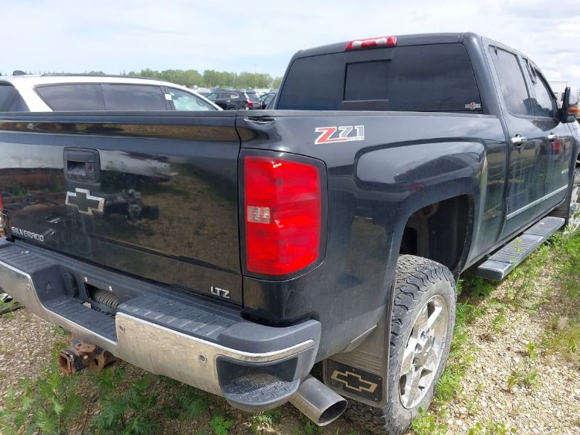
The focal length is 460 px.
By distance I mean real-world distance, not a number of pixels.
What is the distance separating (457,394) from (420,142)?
1592 millimetres

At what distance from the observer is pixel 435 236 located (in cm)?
298

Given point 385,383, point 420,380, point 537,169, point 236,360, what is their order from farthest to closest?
1. point 537,169
2. point 420,380
3. point 385,383
4. point 236,360

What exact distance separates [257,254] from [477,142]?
176 cm

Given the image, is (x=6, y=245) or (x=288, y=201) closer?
(x=288, y=201)

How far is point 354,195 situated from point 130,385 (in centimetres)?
203

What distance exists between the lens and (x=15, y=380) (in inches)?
119

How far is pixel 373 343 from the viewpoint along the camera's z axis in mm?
2178

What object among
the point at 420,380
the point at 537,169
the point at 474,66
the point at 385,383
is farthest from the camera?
the point at 537,169

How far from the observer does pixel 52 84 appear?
21.0ft

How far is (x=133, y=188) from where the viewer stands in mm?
1989

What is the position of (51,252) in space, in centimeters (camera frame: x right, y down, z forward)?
(-132, 19, 254)

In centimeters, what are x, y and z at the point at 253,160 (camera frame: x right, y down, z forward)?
(-13, -20, 163)

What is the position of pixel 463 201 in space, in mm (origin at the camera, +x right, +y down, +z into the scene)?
(1062, -96, 2864)

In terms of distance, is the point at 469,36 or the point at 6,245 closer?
the point at 6,245

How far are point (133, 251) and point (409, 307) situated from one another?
4.41ft

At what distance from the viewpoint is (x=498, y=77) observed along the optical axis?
3.39 meters

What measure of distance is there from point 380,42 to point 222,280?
256 cm

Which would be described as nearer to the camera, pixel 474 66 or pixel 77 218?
pixel 77 218

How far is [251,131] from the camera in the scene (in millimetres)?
1626

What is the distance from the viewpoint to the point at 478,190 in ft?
9.16

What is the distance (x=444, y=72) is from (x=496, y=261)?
4.65 feet

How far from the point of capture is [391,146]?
208 centimetres
